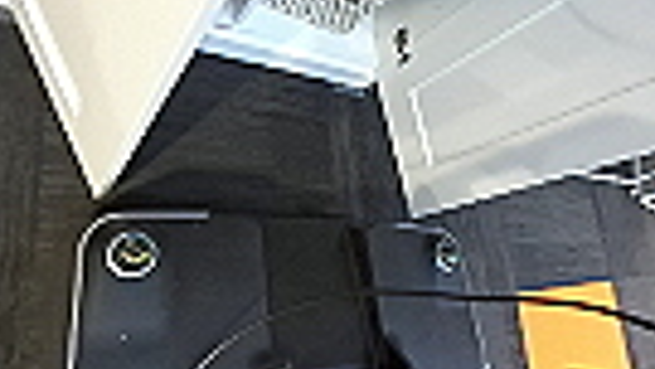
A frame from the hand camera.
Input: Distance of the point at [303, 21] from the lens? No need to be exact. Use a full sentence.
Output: The image puts the point at [303, 21] at a depth of 102 centimetres.
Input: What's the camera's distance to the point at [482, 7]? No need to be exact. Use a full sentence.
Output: The camera sees the point at [482, 7] at a depth of 87 centimetres.
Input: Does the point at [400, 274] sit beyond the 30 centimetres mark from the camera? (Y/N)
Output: Y
